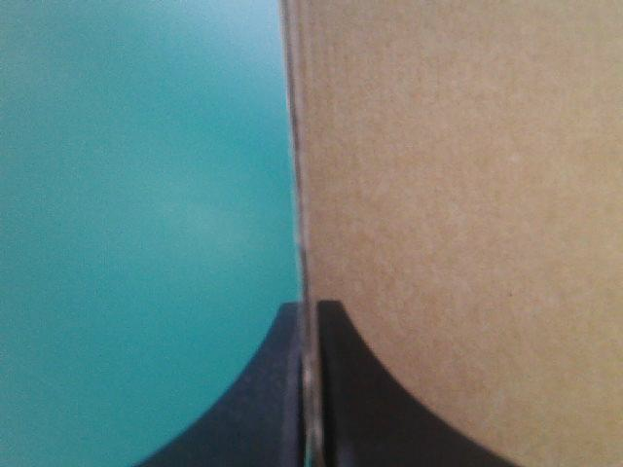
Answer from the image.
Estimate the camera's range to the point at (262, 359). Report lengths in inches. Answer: About 3.5 in from the camera.
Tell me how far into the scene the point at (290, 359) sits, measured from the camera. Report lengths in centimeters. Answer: Close to 8.8 cm.
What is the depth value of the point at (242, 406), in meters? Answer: The depth is 0.074 m.
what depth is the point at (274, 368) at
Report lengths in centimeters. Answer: Close to 8.6 cm.
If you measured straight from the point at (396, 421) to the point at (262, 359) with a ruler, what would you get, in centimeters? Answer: I'd say 3.0 cm.
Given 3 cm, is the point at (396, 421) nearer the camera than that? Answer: No.
